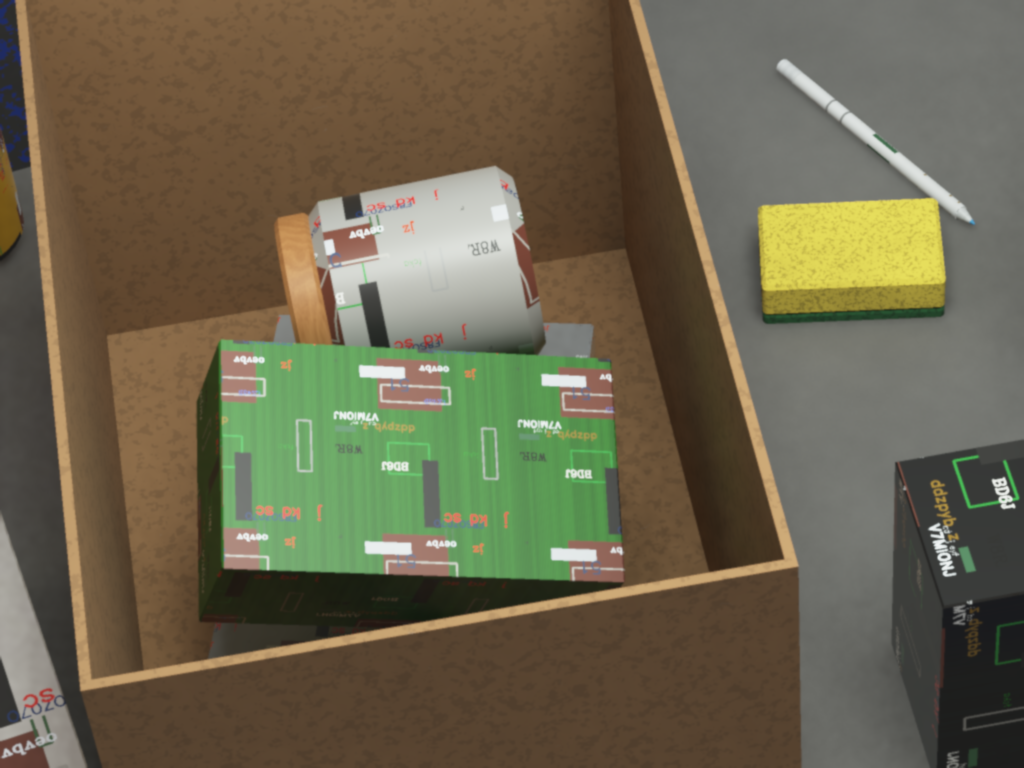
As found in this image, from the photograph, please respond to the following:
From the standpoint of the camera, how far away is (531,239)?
1.606 meters

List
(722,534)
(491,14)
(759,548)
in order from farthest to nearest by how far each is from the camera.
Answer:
(491,14) → (722,534) → (759,548)

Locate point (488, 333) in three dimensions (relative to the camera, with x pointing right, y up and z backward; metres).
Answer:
(-0.010, 0.021, -1.406)

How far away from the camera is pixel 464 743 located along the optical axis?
1.256m

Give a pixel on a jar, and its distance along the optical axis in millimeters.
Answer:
(415, 268), 1395 millimeters

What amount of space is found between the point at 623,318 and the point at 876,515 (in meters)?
0.166

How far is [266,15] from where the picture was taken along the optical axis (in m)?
1.476

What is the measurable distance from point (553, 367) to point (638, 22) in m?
0.149

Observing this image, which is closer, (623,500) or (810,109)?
(623,500)

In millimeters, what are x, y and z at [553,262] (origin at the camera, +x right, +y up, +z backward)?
(20, 58, -1618)

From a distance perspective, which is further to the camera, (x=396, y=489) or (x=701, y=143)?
(x=701, y=143)

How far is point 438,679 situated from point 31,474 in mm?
391

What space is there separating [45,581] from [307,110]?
243 millimetres

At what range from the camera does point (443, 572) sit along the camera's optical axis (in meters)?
1.349

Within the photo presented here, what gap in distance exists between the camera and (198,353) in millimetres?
1596

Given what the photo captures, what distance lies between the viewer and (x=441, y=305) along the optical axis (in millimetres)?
1397

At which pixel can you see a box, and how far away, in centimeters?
(401, 483), 136.0 centimeters

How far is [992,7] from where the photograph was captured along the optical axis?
5.639ft

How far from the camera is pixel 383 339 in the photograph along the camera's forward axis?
1400 mm
